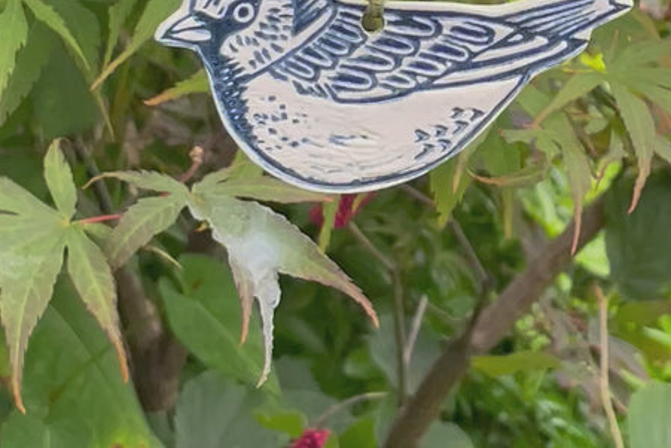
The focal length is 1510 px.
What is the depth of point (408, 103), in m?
0.309
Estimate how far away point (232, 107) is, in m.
0.304
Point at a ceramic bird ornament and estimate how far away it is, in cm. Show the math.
Pixel: (360, 73)
Endpoints: (164, 42), (628, 6)
Apparent span = √((628 − 164)² + (42 − 6)²) = 465 px
Real span ≈ 9.4 cm
Depth = focal length × real span / apparent span = 1510 × 9.4 / 465 = 30.5 cm
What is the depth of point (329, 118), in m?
0.308
